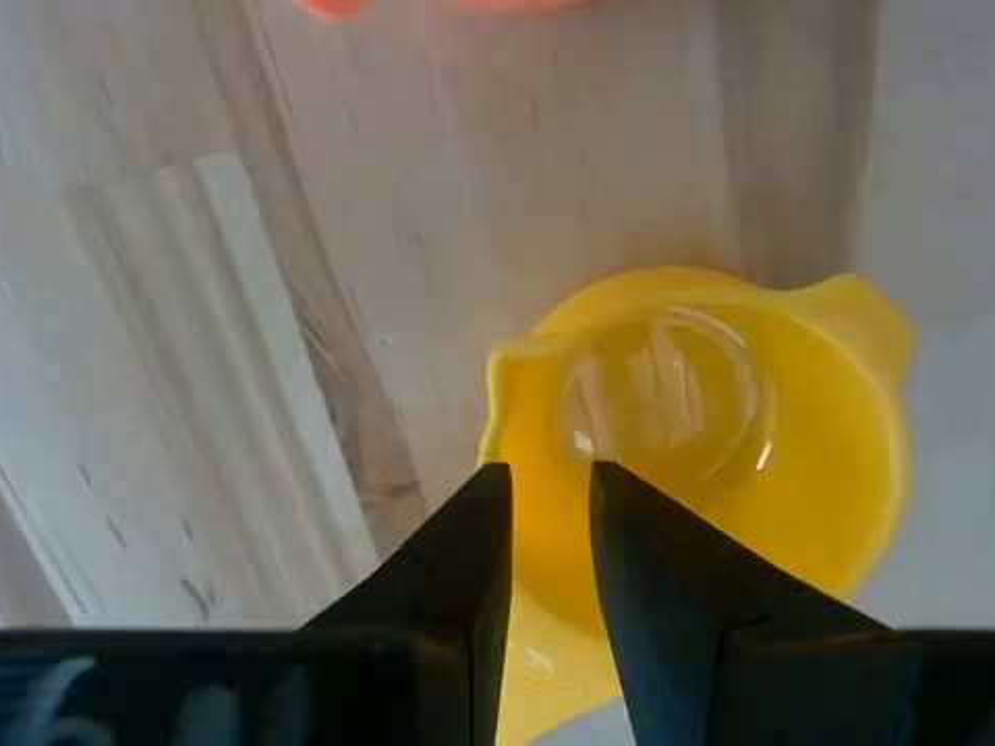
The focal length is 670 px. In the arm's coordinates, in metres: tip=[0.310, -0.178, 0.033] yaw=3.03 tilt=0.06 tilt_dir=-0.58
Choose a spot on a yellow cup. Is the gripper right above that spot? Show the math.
Yellow cup: pixel (695, 376)
Going straight down, the gripper lands at: (554, 437)
Offset right in the image ≈ 0.029 m
Offset up in the image ≈ 0.009 m
Image right, in the arm's axes = (cos(yaw), sin(yaw)) = (cos(3.03), sin(3.03)) = (-0.994, 0.111)
Image up, in the arm's axes = (-sin(yaw), cos(yaw)) = (-0.111, -0.994)
Move = offset right * image right + offset up * image up = 0.029 * (-0.994, 0.111) + 0.009 * (-0.111, -0.994) = (-0.030, -0.006) m
Target = tip + move = (0.310, -0.178) + (-0.030, -0.006) = (0.280, -0.184) m
Distance to move = sqrt((-0.030)^2 + (-0.006)^2) = 0.031 m
Lined up (within 0.02 m)? 0.031 >= 0.02, so no
